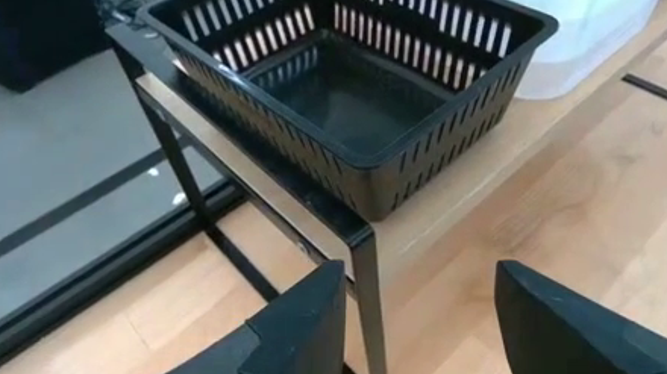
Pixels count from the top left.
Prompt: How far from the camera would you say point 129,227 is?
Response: Somewhere near 61.7 in.

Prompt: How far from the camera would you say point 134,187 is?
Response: Somewhere near 66.2 in.

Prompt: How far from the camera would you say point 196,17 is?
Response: Somewhere near 9.6 in.

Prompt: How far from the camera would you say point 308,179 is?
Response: Somewhere near 7.1 in.

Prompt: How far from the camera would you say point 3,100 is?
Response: Somewhere near 83.5 in.

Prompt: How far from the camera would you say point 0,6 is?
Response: Somewhere near 76.7 in.

